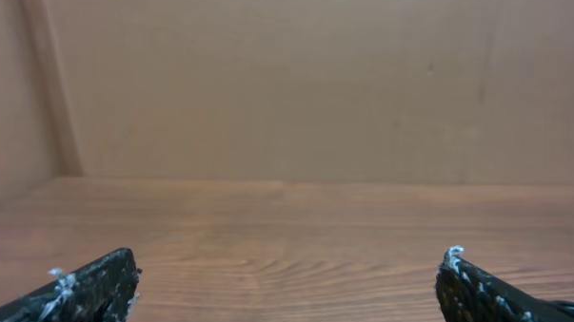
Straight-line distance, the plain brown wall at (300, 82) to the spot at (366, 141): 0.174 m.
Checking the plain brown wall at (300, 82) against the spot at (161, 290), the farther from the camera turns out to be the plain brown wall at (300, 82).
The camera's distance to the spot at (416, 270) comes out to 0.392 m.
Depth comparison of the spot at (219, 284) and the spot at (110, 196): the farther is the spot at (110, 196).
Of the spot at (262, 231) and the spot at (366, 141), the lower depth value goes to the spot at (262, 231).
